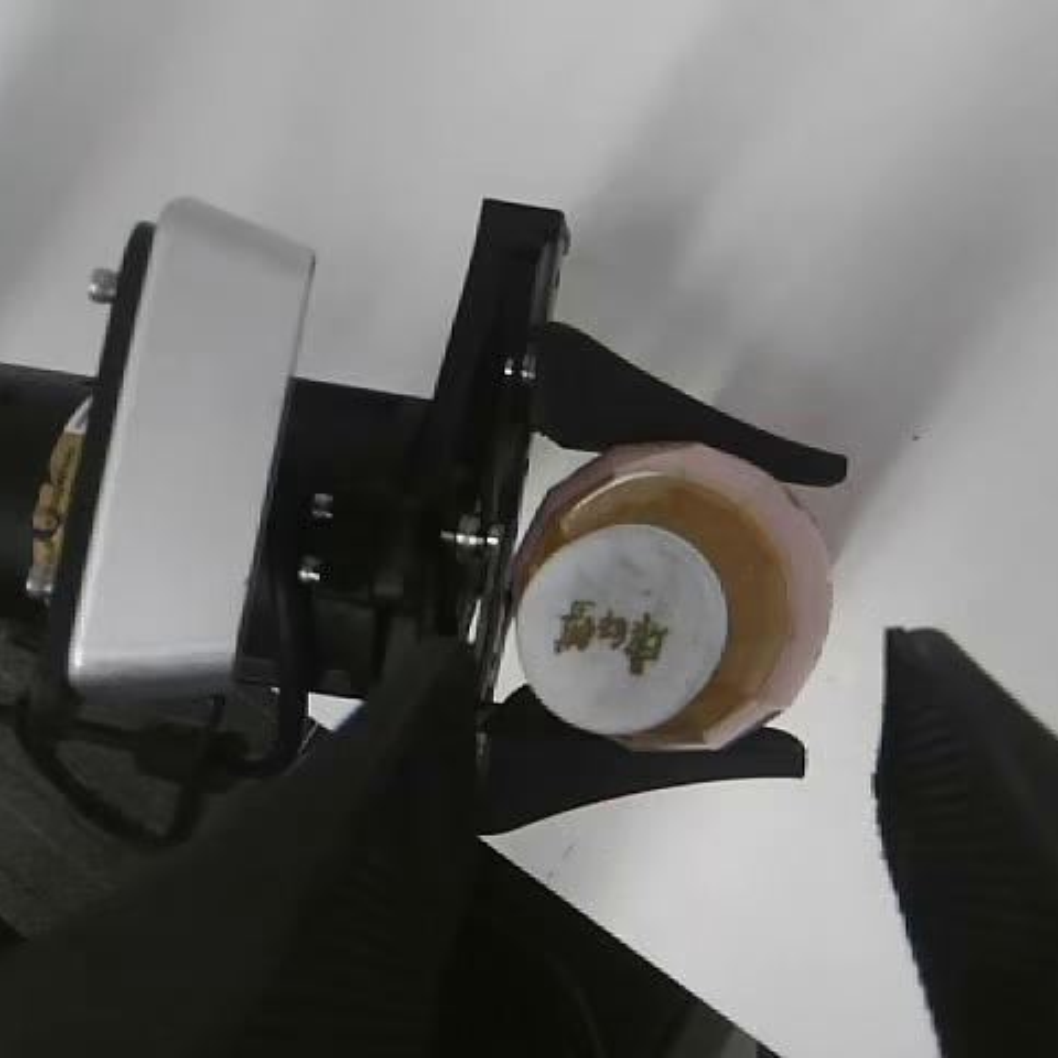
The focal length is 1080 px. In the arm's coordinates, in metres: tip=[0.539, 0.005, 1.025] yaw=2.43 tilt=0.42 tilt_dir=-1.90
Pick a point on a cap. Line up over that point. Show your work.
Cap: pixel (624, 629)
Where the gripper would land: (719, 647)
Gap right in the picture ≈ -0.014 m
Gap up in the picture ≈ 0.004 m
Picture right, in the arm's axes = (cos(yaw), sin(yaw)) = (cos(2.43), sin(2.43)) = (-0.757, 0.653)
Picture up, in the arm's axes = (-sin(yaw), cos(yaw)) = (-0.653, -0.757)
Move = gap right * picture right + gap up * picture up = -0.014 * (-0.757, 0.653) + 0.004 * (-0.653, -0.757) = (0.008, -0.012) m
Goal = tip + move = (0.539, 0.005) + (0.008, -0.012) = (0.547, -0.007) m
Distance to move = sqrt(0.008^2 + (-0.012)^2) = 0.014 m
Lined up before moving (within 0.02 m)? 0.014 < 0.02, so yes
